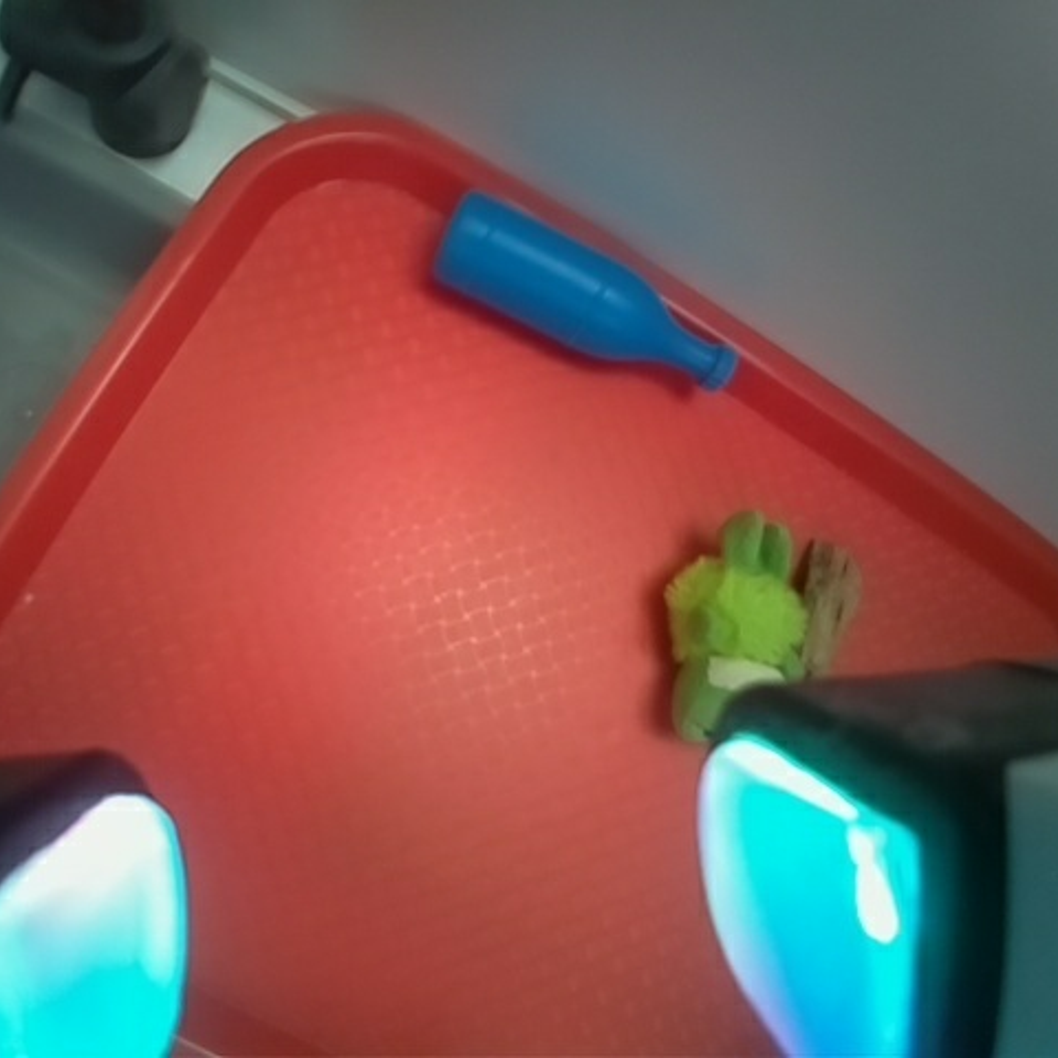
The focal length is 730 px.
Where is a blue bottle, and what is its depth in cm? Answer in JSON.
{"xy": [499, 254], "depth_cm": 24.0}
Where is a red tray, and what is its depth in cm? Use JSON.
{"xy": [333, 549], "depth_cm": 24.6}
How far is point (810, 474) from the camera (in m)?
0.276
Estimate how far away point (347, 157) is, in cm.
25.4
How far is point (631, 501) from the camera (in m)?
0.264
